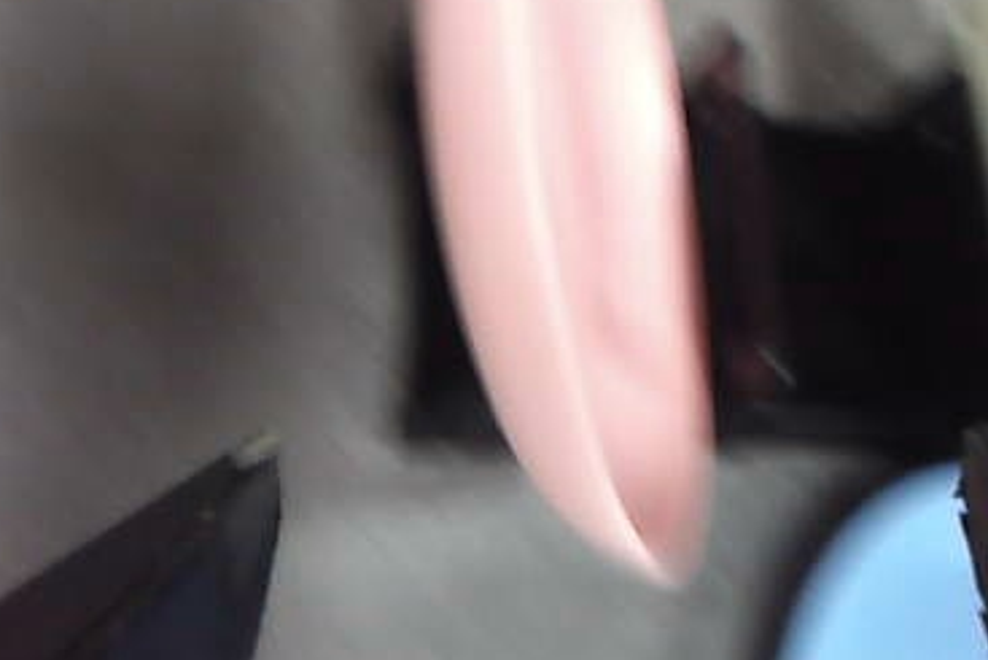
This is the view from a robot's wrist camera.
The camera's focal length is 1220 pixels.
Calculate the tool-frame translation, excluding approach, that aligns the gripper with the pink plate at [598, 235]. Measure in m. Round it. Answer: left by 0.01; down by 0.08
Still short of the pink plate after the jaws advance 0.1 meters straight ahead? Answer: yes
